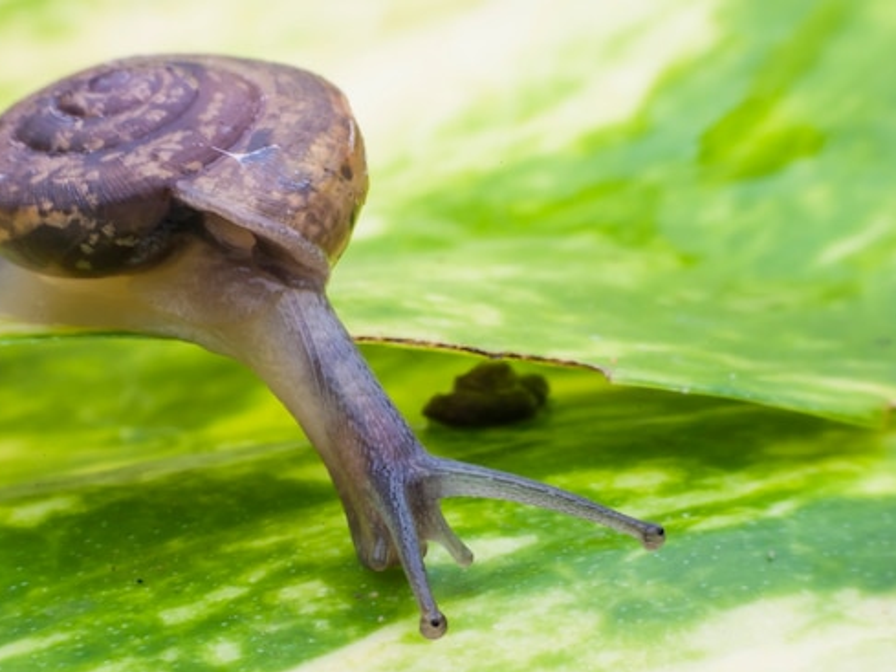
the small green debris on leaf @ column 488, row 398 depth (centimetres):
9.5
